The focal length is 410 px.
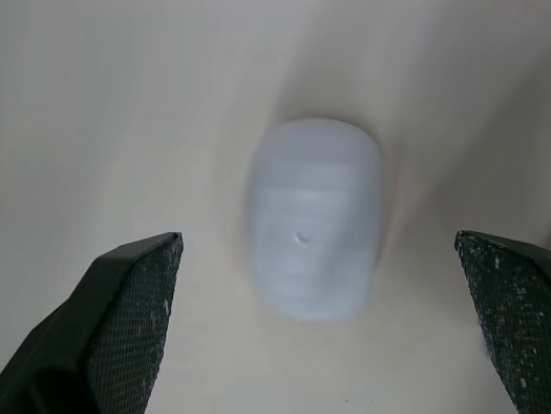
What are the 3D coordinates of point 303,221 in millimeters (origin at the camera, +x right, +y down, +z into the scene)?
(8, 4, 118)

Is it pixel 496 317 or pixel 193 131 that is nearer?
pixel 496 317

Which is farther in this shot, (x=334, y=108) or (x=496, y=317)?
(x=334, y=108)

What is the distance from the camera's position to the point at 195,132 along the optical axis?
0.462ft

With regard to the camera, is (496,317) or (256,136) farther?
(256,136)

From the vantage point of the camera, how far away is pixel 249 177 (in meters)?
0.131

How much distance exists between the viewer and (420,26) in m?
0.124

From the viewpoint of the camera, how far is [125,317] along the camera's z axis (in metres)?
0.067

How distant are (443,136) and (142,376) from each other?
104 mm

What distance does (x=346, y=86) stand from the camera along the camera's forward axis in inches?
5.06

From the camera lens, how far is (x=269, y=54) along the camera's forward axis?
5.27 inches

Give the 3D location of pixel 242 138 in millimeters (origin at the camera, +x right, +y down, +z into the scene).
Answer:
(-11, -22, 136)

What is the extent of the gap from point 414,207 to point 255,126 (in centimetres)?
5.6

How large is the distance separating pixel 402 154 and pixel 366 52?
1.33 inches

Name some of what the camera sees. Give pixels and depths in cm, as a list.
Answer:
- white lid (312, 232): 11.8 cm

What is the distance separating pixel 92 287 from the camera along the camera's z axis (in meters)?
0.066

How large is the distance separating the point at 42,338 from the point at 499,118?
126 mm

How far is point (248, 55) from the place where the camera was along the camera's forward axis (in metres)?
0.136
